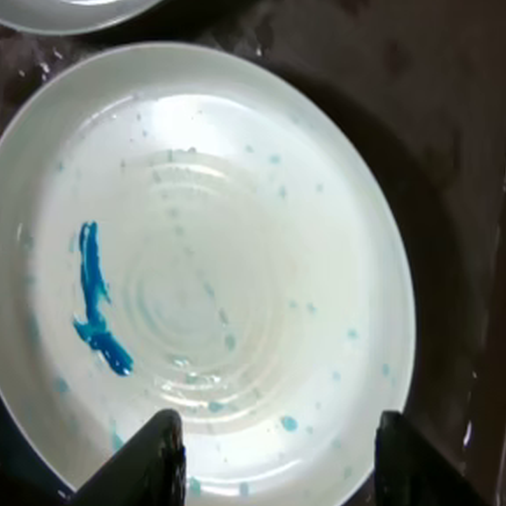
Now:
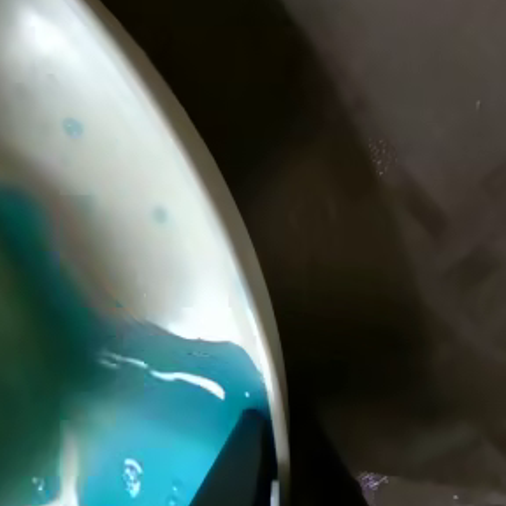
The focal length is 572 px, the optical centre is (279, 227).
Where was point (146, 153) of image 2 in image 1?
[276, 136]
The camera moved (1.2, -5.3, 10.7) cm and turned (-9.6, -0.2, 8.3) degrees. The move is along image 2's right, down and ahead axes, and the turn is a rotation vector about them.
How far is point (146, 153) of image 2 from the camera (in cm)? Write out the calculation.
Same point in image 1: (276, 136)
Lens distortion: small
With the camera's turn undone = (276, 136) rotated by (9.6, 0.2, -8.3) degrees = (257, 36)
Shift in y = 36 − 153 = -117 px
Pixels from centre = 36 − 227 = -191 px
Depth = (focal length × move down − pixels from centre × move ahead) / shift = (572 × (-5.3) − (-191) × 10.7) / (-117) = (-3031.6 − (-2043.7)) / (-117) = -987.9 / (-117) = 8.4 cm
